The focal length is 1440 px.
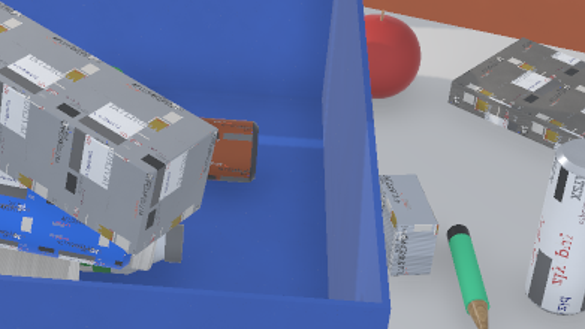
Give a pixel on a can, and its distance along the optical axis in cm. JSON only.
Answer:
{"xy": [575, 226], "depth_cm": 108.5}

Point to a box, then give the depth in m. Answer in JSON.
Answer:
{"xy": [60, 121], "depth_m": 0.885}

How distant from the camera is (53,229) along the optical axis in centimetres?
94.6

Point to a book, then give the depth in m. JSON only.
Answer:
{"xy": [570, 102], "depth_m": 1.371}

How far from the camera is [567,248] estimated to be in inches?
43.18

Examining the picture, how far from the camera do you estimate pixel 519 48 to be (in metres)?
1.46

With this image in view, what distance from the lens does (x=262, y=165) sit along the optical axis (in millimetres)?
1273

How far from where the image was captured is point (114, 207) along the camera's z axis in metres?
0.89

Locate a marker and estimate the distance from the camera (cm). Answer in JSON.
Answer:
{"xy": [469, 277], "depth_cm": 113.5}

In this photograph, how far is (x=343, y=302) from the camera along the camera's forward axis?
0.76 metres
